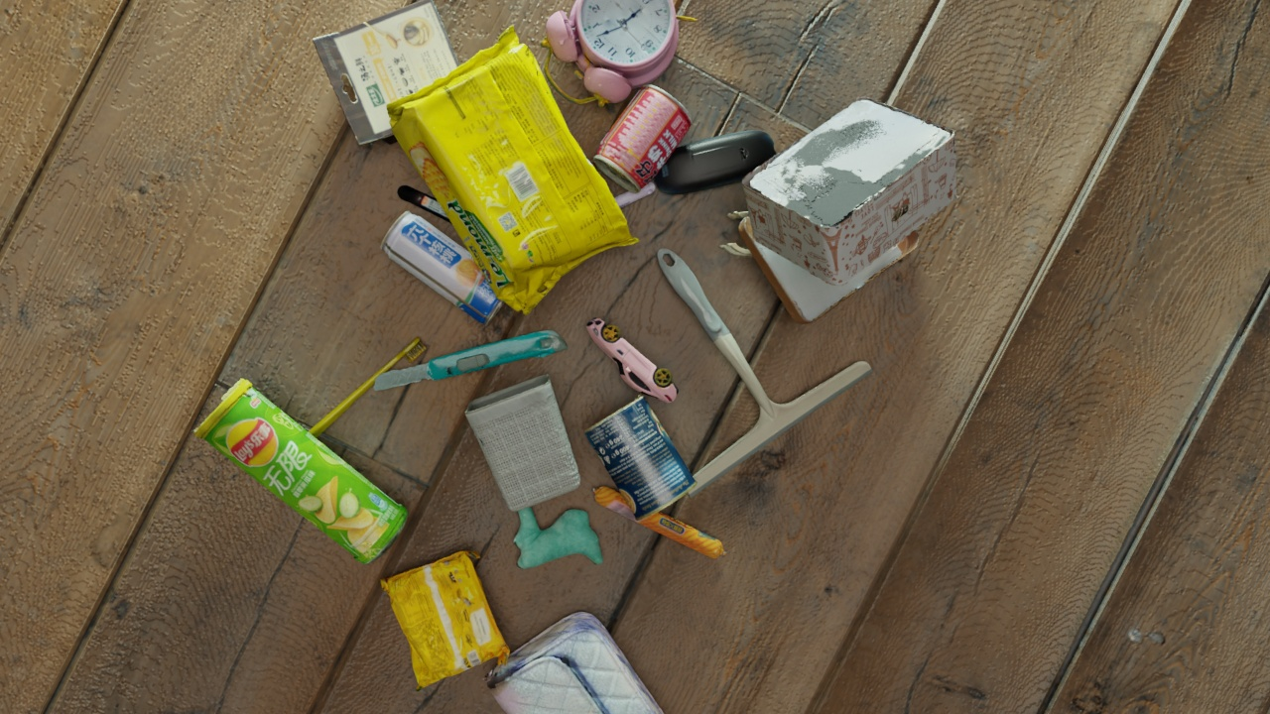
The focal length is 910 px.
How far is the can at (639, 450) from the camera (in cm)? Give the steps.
Opposite edges: (612, 413), (670, 506)
Real size across the line of sight ≈ 11.4 cm
Apparent size = √((670 − 612)² + (506 − 413)²) = 110 px
Depth = focal length × real size ÷ apparent size = 910 × 11.4 ÷ 110 = 94.3 cm
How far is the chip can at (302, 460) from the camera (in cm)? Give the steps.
Opposite edges: (218, 404), (390, 545)
Real size across the line of sight ≈ 22.4 cm
Apparent size = √((390 − 218)² + (545 − 404)²) = 222 px
Depth = focal length × real size ÷ apparent size = 910 × 22.4 ÷ 222 = 91.8 cm
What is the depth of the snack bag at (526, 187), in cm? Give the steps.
Opposite edges: (449, 72), (574, 268)
Real size across the line of sight ≈ 22.9 cm
Apparent size = √((574 − 449)² + (268 − 72)²) = 232 px
Depth = focal length × real size ÷ apparent size = 910 × 22.9 ÷ 232 = 89.8 cm
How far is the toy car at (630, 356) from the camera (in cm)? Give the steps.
Opposite edges: (586, 325), (674, 400)
Real size across the line of sight ≈ 12.3 cm
Apparent size = √((674 − 586)² + (400 − 325)²) = 116 px
Depth = focal length × real size ÷ apparent size = 910 × 12.3 ÷ 116 = 96.5 cm
